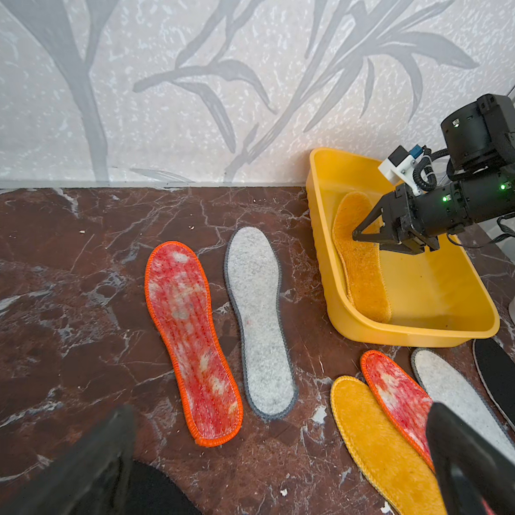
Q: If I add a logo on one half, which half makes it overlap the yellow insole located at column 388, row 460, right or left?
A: Right
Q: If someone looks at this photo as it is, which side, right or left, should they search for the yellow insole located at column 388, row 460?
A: Right
